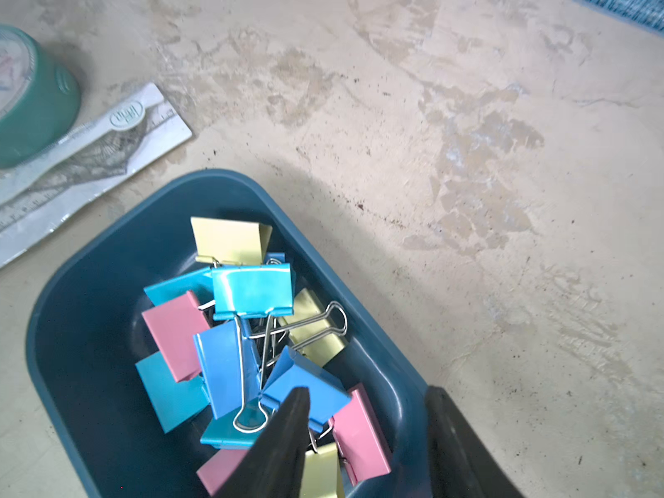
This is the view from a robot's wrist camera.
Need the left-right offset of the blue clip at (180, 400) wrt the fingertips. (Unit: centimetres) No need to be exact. 13 centimeters to the left.
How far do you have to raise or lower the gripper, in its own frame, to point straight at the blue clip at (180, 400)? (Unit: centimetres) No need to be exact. 9 centimeters down.
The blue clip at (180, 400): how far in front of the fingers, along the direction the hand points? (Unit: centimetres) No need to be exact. Approximately 6 centimeters.
